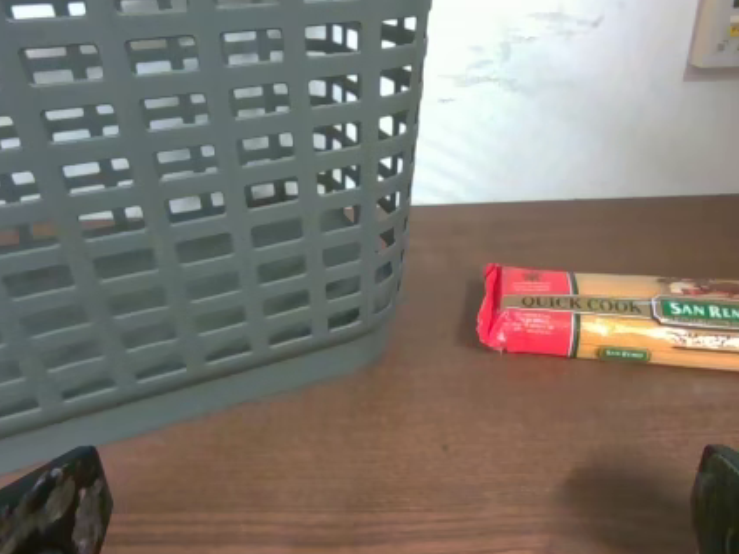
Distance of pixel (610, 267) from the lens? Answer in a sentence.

Seen from the camera, pixel (610, 267) lies at a depth of 0.486 meters.

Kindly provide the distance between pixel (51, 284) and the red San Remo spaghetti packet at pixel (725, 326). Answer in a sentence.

Taking depth into account, pixel (51, 284) and the red San Remo spaghetti packet at pixel (725, 326) are 0.391 meters apart.

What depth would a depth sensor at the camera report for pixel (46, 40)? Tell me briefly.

From the lens, pixel (46, 40) is about 0.209 meters away.

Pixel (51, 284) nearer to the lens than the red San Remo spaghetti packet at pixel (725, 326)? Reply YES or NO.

YES.

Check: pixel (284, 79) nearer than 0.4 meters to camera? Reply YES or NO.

YES.

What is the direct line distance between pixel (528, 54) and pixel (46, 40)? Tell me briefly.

The estimated distance from pixel (46, 40) to pixel (528, 54) is 0.455 meters.

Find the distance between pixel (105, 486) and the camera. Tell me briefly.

The camera sees pixel (105, 486) at a depth of 0.088 meters.

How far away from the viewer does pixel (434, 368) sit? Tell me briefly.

The depth at pixel (434, 368) is 0.382 meters.

